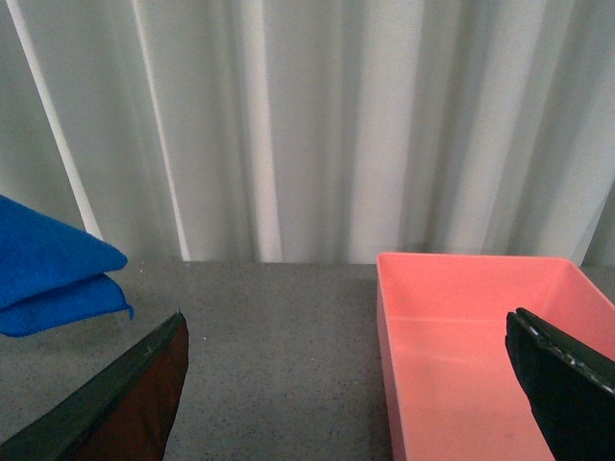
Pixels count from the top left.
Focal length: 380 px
Of the spot at <595, 270> and the spot at <563, 290>, the more distant from the viewpoint is the spot at <595, 270>.
The segment joining the spot at <61, 32> and the spot at <595, 270> has a length of 35.1 in.
The camera depth at the spot at <61, 32> is 20.0 in.
The spot at <344, 70> and the spot at <184, 44> are 8.8 in apart.
